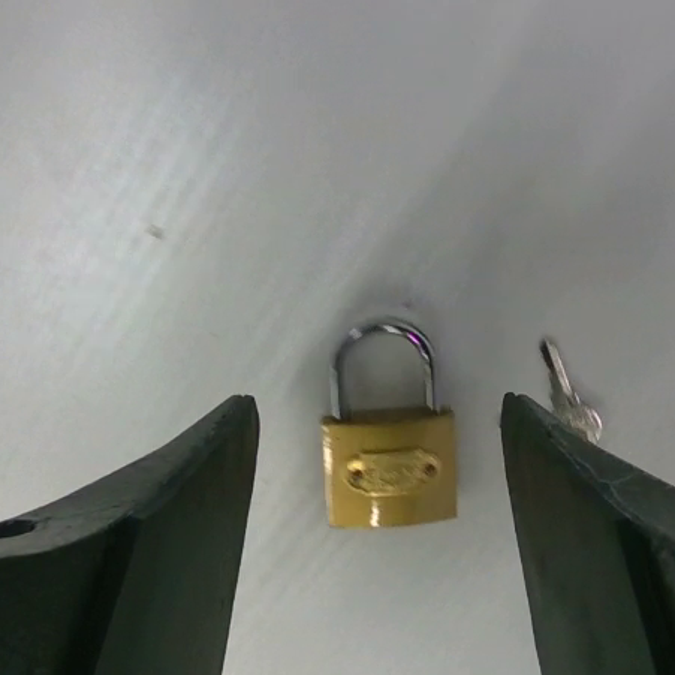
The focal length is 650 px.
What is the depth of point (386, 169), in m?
0.171
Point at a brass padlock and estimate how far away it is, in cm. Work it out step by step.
Pixel: (386, 445)
Opposite edges: (383, 319), (393, 525)
Apparent span = √((393 − 383)² + (525 − 319)²) = 206 px
Real span ≈ 5.8 cm
Distance from the camera = focal length × real span / apparent span = 650 × 5.8 / 206 = 18.3 cm
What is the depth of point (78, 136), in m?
0.164
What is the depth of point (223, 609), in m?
0.116
